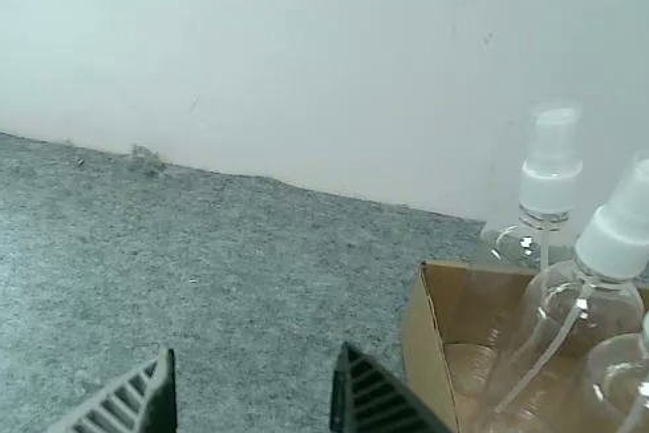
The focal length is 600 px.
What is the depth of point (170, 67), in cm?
46.3
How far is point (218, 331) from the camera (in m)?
0.339
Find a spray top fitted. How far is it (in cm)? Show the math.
Pixel: (551, 170)
Edges: (528, 154), (582, 163)
Span in the image = sqrt((582 - 528)^2 + (163 - 154)^2) = 55 px
Physical span ≈ 2.1 cm
Depth = focal length * physical span / span in the image = 600 * 2.1 / 55 = 22.9 cm
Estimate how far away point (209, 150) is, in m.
0.494
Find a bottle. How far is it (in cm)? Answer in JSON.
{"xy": [530, 238], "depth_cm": 25.6}
